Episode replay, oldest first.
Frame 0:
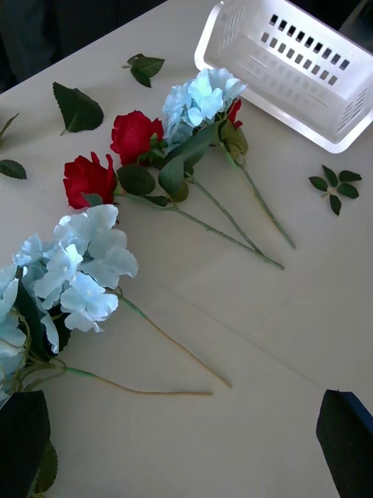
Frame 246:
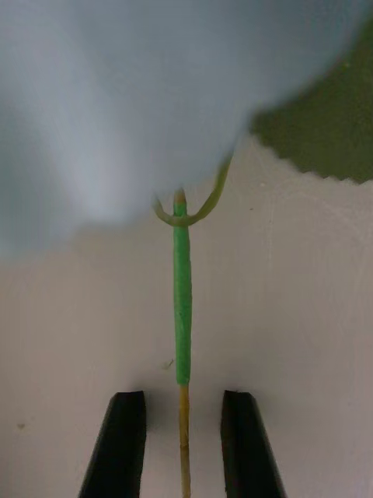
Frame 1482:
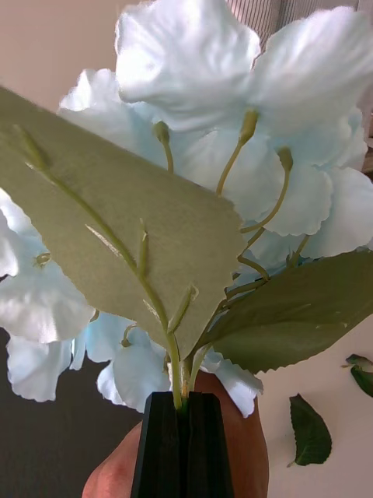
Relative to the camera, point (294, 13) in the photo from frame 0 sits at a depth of 70 centimetres.
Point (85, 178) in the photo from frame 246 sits 10 centimetres from the camera.
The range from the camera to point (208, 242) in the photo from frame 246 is 10 centimetres.
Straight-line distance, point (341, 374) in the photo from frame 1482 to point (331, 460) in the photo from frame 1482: 16 centimetres.
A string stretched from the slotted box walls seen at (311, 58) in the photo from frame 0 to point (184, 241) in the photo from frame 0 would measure 62 centimetres.
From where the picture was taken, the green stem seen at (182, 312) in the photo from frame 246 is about 10 centimetres away.
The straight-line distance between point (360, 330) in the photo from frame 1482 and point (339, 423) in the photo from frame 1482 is 24 centimetres.
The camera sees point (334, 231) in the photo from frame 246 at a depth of 10 centimetres.
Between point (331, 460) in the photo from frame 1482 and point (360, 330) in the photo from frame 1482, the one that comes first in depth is point (331, 460) in the photo from frame 1482.
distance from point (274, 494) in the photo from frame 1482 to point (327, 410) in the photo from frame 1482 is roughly 16 centimetres
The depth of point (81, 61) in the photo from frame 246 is 9 centimetres.
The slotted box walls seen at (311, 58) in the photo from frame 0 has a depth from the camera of 74 centimetres.
